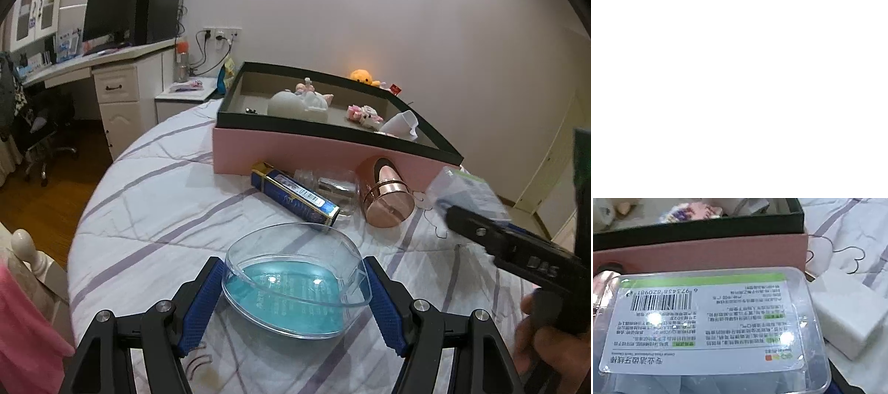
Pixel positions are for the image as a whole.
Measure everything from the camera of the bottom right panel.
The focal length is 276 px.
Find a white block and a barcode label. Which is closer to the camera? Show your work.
White block: pixel (851, 313), depth: about 13.7 cm
Barcode label: pixel (708, 339), depth: about 9.2 cm
Comparison: 9.2 < 13.7
Answer: barcode label
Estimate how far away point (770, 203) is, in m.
0.24
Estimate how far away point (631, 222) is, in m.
0.27
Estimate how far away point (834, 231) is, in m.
0.21
